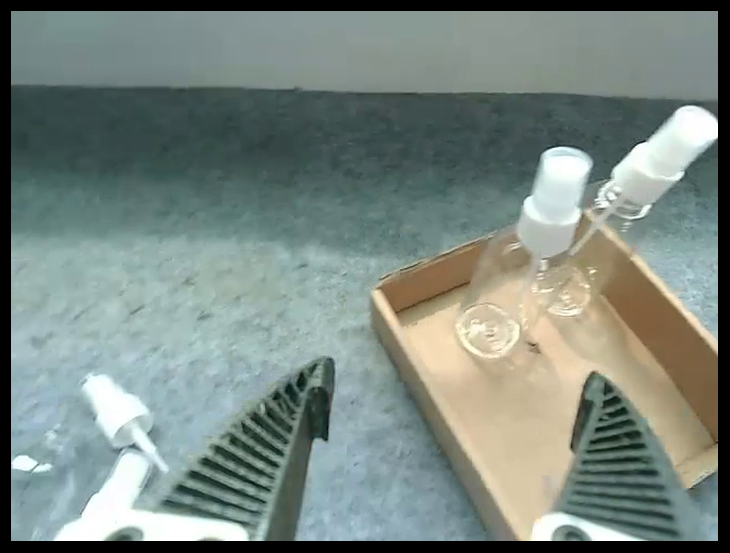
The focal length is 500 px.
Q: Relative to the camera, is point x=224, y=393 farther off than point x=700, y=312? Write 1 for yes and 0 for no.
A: 0
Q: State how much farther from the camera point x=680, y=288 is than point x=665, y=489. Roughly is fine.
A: ~0.25 m
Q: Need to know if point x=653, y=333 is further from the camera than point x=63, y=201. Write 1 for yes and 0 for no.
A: 0
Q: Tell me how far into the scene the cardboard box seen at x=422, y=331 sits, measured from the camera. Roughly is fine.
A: ~0.31 m
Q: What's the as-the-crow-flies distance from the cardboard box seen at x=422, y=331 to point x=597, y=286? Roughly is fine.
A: ~0.11 m
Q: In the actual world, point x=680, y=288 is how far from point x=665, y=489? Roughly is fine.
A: ~0.30 m
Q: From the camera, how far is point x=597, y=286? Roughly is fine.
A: ~0.31 m
